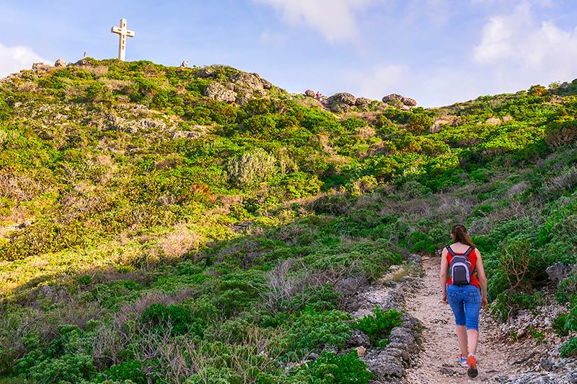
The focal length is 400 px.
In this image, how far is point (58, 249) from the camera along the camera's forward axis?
14.4 metres

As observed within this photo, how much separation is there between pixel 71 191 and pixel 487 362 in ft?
63.3

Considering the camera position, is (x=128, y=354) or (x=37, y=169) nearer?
(x=128, y=354)

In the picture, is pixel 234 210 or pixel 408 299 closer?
pixel 408 299

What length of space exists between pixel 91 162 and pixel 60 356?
58.3 feet

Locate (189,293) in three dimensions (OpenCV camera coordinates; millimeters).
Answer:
(-2108, 2154, 8578)

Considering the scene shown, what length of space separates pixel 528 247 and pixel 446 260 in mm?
2626

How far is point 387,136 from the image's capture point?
29.9 meters

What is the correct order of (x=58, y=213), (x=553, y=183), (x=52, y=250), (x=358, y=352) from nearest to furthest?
(x=358, y=352), (x=553, y=183), (x=52, y=250), (x=58, y=213)

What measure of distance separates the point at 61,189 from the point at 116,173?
2.83 metres

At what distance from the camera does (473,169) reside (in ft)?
67.1

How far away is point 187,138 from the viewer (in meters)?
27.1

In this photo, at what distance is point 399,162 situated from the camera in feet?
76.5

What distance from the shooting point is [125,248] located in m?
13.7

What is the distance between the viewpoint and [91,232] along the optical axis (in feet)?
51.6

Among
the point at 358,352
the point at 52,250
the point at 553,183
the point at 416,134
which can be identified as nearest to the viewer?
the point at 358,352

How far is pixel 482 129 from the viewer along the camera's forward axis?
27.3m

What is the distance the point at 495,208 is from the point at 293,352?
9.61 metres

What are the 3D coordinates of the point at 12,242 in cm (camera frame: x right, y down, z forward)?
(-1007, 183, 1473)

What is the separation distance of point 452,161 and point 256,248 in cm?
1378

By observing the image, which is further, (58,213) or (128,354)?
(58,213)

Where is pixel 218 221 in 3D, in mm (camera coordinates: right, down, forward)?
(-2937, 1263, 17031)

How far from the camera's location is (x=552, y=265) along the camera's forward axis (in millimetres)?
5945
